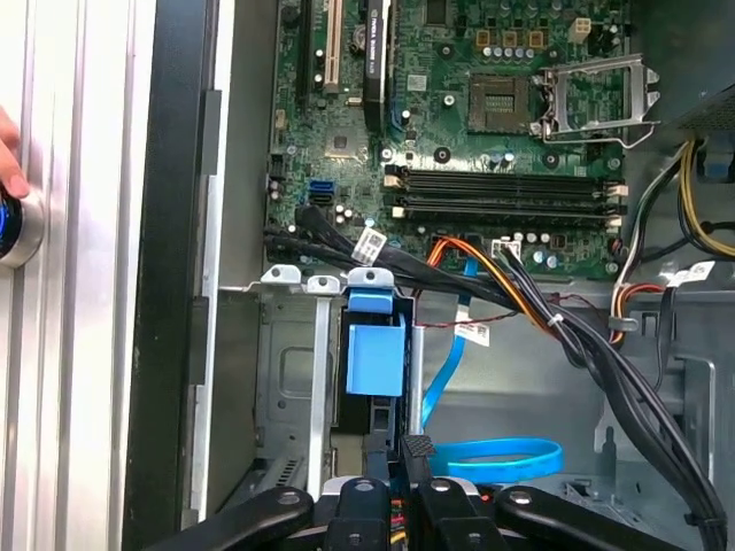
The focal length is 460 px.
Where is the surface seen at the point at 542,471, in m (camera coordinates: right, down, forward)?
(0.071, 0.076, 0.180)

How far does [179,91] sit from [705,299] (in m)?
0.253

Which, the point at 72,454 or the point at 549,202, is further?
the point at 72,454

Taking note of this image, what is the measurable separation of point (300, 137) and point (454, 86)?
11.3 centimetres

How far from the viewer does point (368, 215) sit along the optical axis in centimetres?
31.4

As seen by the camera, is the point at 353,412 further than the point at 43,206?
No

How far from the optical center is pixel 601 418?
265 mm

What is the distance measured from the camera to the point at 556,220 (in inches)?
11.69

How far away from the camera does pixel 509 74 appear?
0.315 m

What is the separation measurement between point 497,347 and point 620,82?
0.663 feet

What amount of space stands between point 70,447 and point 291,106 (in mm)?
299

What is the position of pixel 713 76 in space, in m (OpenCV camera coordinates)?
(0.186, -0.109, 0.240)

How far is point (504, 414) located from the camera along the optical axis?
0.325 metres

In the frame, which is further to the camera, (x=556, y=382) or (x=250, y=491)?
(x=556, y=382)

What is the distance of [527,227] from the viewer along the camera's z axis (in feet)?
1.000

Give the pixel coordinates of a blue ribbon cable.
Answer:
(505,458)

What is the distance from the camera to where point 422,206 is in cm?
30.3

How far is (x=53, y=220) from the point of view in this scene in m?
0.343
